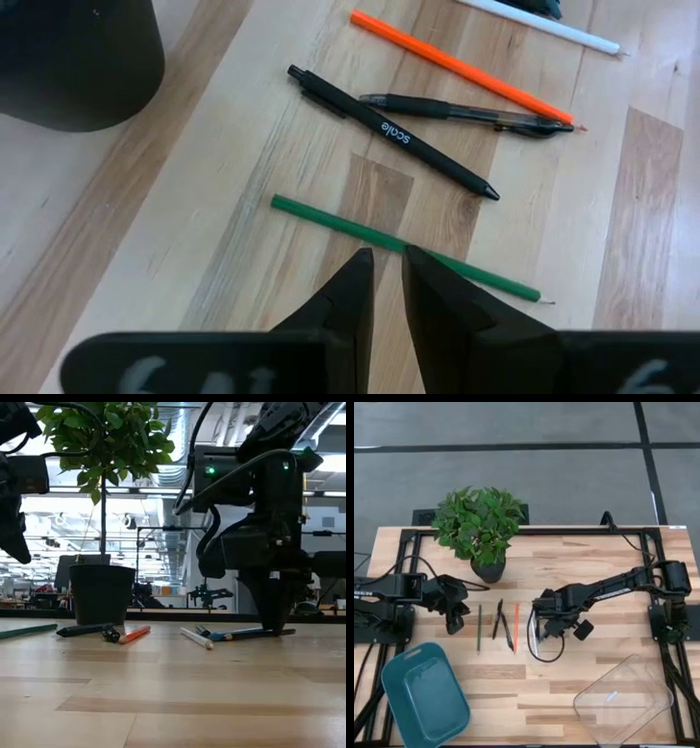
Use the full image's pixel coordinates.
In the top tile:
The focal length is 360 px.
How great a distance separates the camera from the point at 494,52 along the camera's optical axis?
243mm

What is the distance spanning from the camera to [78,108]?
15.7 cm

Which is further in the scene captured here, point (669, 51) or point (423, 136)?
point (669, 51)

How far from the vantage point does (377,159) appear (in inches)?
8.33

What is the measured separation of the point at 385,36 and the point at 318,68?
1.96 inches

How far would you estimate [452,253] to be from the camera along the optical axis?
206mm

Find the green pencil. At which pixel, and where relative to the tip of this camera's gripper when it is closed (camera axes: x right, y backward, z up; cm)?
(378, 238), offset (0.4, -8.9, -0.2)

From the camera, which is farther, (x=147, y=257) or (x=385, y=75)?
(x=385, y=75)

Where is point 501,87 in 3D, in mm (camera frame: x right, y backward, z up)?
(97, -232, 74)

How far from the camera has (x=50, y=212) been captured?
0.17 meters

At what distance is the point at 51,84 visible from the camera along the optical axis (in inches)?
5.11

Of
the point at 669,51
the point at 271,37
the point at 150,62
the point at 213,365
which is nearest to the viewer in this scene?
the point at 213,365

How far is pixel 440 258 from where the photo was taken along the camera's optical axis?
0.665 feet

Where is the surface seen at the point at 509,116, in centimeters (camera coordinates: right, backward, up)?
(10.0, -22.6, 5.4)

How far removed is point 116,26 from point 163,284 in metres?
0.12

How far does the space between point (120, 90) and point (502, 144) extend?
0.22 m

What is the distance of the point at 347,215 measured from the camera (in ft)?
0.66

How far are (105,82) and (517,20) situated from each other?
0.26 meters
